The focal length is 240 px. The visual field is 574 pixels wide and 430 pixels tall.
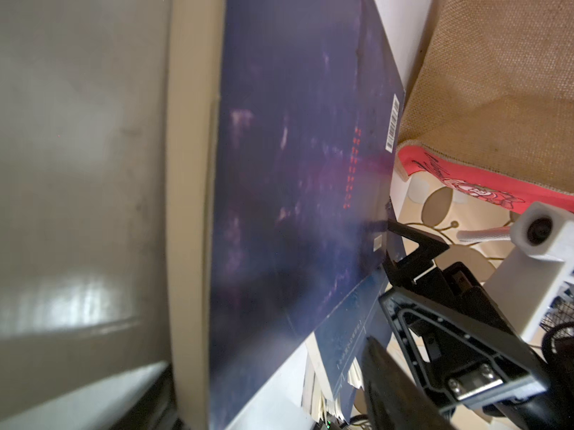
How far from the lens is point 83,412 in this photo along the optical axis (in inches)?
2.52

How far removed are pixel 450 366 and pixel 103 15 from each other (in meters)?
0.232

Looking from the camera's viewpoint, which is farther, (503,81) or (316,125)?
(503,81)

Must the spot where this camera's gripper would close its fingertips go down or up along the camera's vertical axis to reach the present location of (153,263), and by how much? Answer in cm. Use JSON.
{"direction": "up", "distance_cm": 3.7}

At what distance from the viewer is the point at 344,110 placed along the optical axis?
106 millimetres

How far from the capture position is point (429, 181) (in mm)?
633

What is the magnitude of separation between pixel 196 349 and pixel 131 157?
0.051m

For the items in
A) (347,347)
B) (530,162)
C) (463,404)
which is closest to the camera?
(463,404)

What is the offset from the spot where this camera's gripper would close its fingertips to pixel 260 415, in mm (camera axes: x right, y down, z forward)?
(-19, 91, 85)

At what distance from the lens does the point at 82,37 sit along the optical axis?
0.139 ft

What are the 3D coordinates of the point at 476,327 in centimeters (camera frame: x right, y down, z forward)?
(12.2, 6.8, 15.5)

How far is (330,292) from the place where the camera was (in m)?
0.143

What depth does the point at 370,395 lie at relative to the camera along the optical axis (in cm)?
8.6

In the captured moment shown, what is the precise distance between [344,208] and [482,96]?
0.756 feet

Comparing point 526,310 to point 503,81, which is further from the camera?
point 503,81

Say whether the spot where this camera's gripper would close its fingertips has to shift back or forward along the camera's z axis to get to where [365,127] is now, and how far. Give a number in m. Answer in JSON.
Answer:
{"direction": "forward", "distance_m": 0.048}

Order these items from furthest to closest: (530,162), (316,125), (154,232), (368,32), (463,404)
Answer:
(530,162) → (463,404) → (368,32) → (316,125) → (154,232)

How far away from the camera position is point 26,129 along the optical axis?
40 mm

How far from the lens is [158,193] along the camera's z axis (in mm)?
64

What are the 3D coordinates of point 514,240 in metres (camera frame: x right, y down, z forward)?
(0.187, 0.019, 0.199)

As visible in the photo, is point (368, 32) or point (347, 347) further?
point (347, 347)

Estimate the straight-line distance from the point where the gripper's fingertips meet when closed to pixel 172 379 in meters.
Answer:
0.042

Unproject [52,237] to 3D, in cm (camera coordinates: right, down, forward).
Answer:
(-4.7, 0.4, 4.8)

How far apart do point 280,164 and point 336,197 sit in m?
0.051

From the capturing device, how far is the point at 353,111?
4.60 inches

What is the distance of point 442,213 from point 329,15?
66.3 cm

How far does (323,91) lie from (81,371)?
105 millimetres
